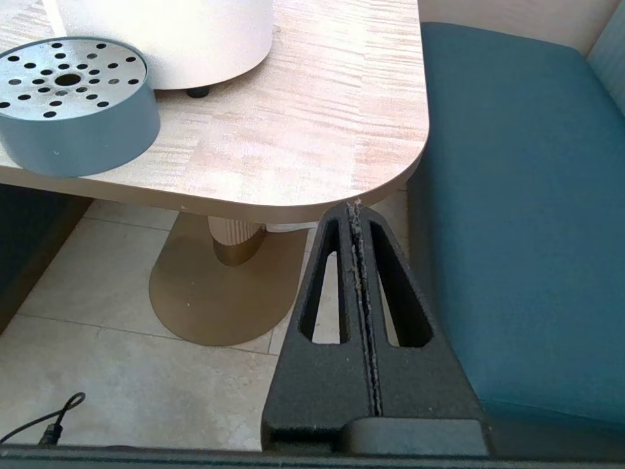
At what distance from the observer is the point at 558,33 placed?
1266 mm

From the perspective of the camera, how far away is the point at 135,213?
1.25 metres

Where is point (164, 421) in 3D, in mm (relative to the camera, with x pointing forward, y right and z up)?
(891, -316, -397)

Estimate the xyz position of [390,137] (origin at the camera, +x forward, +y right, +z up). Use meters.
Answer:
(0.386, 0.071, 0.089)

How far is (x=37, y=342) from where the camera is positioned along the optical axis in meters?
0.98

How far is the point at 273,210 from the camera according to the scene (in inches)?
12.55

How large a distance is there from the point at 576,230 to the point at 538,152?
0.22 meters

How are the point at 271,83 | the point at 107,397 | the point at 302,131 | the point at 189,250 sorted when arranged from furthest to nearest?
the point at 189,250 > the point at 107,397 > the point at 271,83 > the point at 302,131

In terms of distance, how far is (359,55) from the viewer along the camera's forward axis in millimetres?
482

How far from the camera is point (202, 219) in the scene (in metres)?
1.24

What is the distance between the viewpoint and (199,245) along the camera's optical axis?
1.18m

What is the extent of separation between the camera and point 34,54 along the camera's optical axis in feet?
1.10

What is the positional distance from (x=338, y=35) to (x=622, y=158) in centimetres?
76.6

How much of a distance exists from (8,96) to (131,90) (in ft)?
0.27

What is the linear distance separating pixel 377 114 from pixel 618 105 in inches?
40.35

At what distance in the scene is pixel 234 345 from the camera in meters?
1.00

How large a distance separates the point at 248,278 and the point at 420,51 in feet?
2.51

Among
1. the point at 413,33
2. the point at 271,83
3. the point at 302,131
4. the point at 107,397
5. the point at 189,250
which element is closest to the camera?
the point at 302,131

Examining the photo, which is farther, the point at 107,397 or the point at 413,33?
the point at 107,397

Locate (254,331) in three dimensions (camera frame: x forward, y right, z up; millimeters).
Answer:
(1026, -141, -235)

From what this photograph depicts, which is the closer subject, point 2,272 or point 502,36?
point 2,272

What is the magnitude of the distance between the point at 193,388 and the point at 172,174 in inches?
29.17

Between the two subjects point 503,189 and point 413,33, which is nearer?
point 413,33
